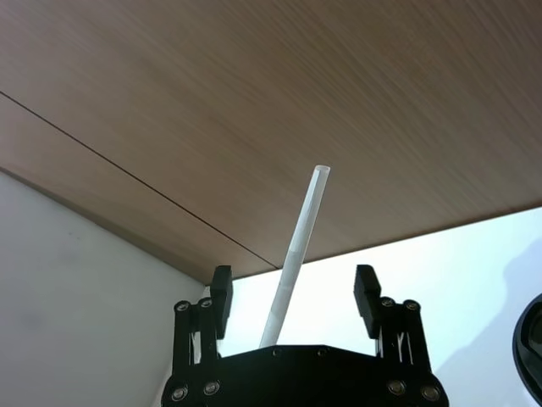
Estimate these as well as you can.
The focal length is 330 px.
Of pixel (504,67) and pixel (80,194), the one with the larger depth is pixel (80,194).
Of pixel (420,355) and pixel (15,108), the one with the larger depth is pixel (15,108).
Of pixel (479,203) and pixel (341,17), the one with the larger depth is pixel (479,203).
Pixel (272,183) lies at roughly 476 mm from the camera.
